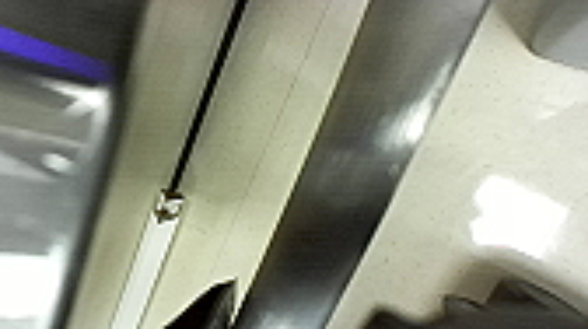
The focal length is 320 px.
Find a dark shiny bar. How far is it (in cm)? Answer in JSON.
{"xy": [369, 166], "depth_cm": 13.4}
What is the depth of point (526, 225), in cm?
64.7
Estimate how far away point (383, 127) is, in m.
0.130
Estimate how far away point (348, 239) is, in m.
0.138
